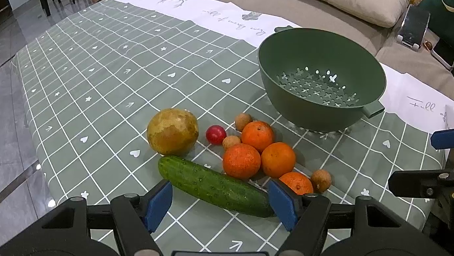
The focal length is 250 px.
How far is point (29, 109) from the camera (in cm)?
43.1
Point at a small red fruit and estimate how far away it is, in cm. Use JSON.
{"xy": [216, 134], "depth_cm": 32.5}
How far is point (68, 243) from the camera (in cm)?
5.8
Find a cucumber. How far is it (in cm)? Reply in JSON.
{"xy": [215, 186], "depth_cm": 26.1}
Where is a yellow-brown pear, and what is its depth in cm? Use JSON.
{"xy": [172, 131], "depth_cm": 29.3}
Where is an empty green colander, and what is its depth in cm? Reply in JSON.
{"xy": [321, 60], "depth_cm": 40.6}
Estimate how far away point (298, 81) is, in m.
0.414
